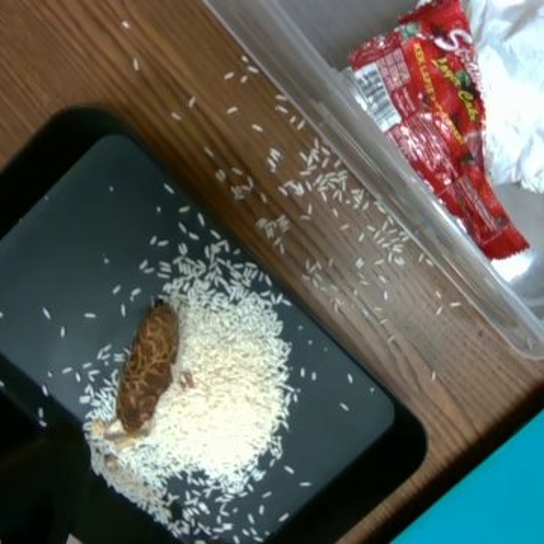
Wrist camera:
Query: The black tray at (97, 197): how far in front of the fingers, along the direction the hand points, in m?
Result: 0.199 meters
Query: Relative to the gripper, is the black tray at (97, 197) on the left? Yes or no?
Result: Yes
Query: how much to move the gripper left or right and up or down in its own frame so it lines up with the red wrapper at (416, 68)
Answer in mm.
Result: 45 millimeters to the right, 57 millimeters up
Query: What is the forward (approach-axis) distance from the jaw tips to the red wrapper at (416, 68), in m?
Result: 0.195 meters
